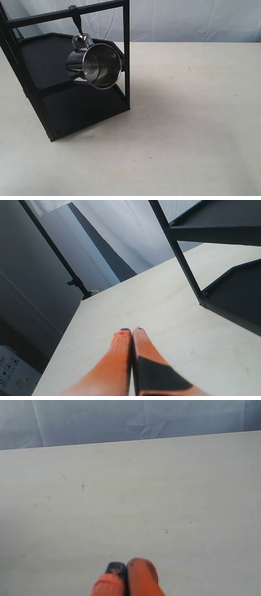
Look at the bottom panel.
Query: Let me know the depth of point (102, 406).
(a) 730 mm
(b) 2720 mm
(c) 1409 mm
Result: a
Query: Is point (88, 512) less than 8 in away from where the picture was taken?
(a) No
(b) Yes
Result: a
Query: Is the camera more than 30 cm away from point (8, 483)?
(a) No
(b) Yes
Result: b
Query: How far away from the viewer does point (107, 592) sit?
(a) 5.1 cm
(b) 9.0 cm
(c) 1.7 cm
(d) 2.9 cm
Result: b
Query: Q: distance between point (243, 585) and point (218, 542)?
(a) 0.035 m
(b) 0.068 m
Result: b
